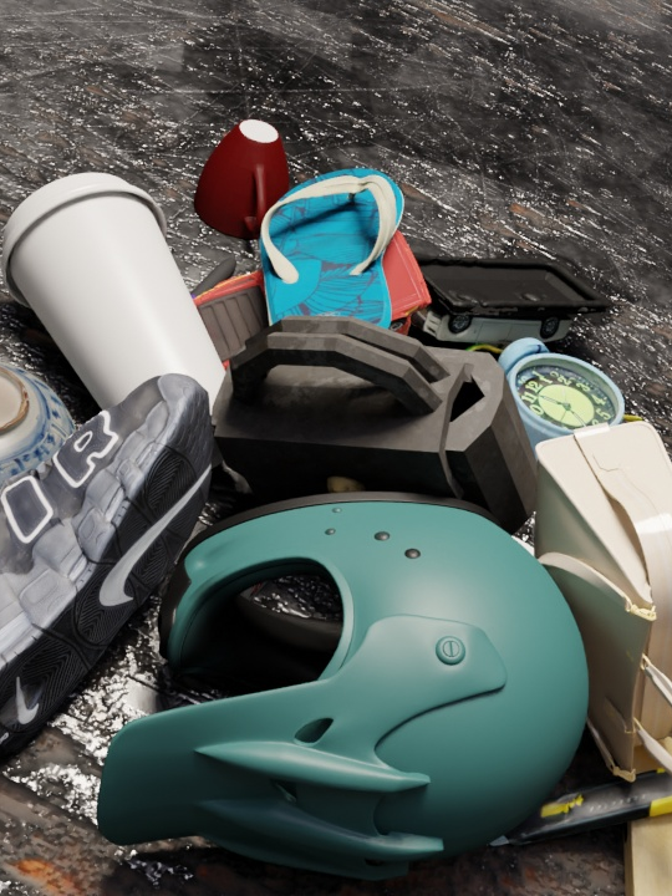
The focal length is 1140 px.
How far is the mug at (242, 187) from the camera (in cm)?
105.0
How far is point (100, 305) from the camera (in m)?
0.782
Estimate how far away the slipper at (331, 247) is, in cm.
87.7
